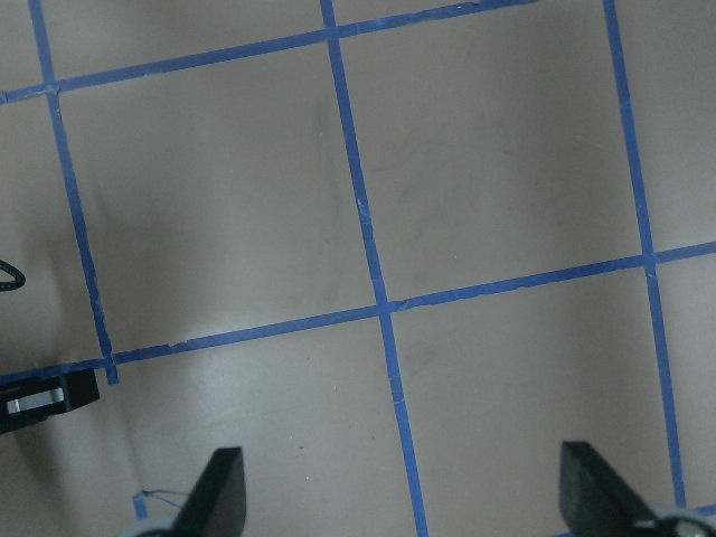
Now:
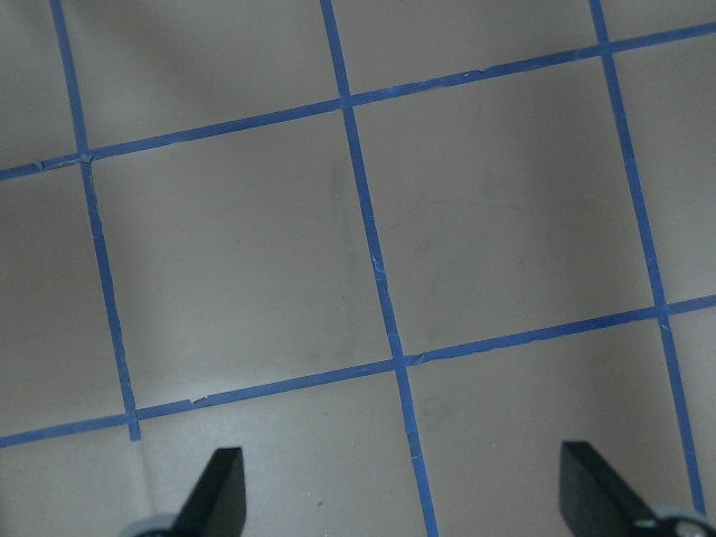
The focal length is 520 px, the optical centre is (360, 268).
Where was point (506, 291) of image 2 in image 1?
[493, 237]
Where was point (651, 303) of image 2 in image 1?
[639, 252]
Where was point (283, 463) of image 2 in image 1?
[265, 408]
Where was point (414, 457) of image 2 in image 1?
[396, 402]
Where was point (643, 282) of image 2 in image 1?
[632, 230]
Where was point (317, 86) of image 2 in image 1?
[300, 16]
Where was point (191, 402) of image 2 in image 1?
[170, 346]
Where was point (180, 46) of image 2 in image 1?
out of view
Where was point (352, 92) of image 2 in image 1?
[338, 23]
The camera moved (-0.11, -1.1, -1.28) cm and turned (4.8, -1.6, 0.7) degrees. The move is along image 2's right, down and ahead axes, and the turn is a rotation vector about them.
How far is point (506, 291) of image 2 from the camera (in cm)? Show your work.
Match in image 1: (493, 237)
Lens distortion: small
Corrected for the turn = (493, 237) rotated by (-4.8, 1.6, -0.7) degrees = (508, 279)
Shift in y = 279 - 291 = -12 px
Pixels from centre = 279 - 268 = 11 px
Depth = (focal length × move down - pixels from centre × move ahead) / shift = (520 × (-1.1) - 11 × (-1.28)) / (-12) = (-572 - (-14.08)) / (-12) = -557.92 / (-12) = 46.5 cm
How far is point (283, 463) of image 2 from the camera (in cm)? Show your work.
Match in image 1: (265, 408)
Lens distortion: small
Corrected for the turn = (265, 408) rotated by (-4.8, 1.6, -0.7) degrees = (280, 456)
Shift in y = 456 - 463 = -7 px, too small to triangulate
Estimated depth ≈ 46.7 cm
